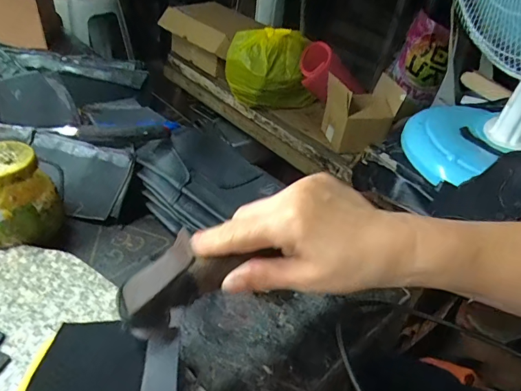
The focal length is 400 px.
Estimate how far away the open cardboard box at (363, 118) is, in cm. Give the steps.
Endpoints: (326, 95), (406, 95)
Real span ≈ 20.8 cm
Apparent span = 406 - 326 = 80 px
Distance = focal length * real span / apparent span = 400 * 20.8 / 80 = 104.0 cm
